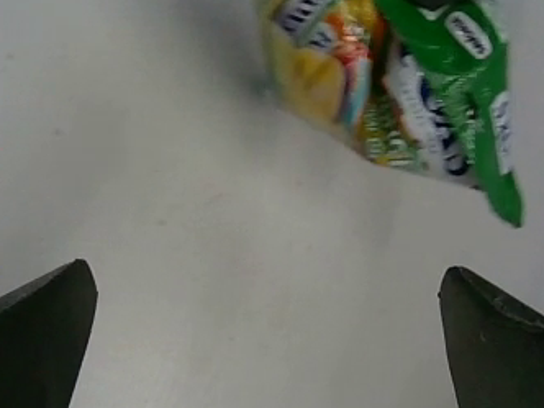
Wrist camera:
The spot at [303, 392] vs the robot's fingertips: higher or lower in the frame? The spot at [303, 392] is lower in the frame.
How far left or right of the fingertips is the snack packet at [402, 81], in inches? About 2.0 inches to the right.
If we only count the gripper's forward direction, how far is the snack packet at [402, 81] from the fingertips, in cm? That'd be 12.6 centimeters.
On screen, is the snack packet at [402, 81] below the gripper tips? No.
